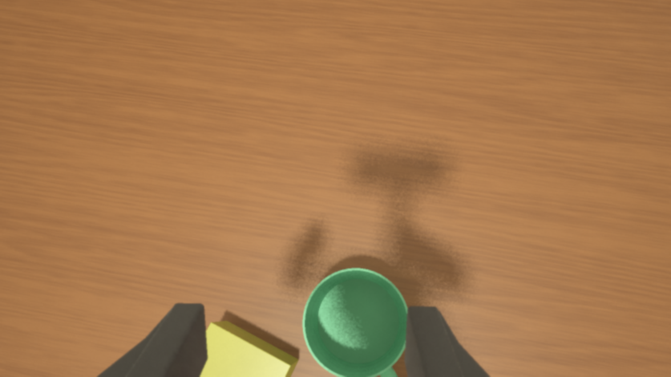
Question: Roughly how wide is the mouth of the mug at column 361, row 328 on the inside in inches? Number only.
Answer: 3.0

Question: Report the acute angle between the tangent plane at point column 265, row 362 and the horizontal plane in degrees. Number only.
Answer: 0

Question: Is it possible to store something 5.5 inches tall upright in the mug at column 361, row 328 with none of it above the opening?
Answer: No.

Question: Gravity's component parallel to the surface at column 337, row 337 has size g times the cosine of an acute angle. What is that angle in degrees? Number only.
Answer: 90

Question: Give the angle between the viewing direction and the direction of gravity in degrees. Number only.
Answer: 15

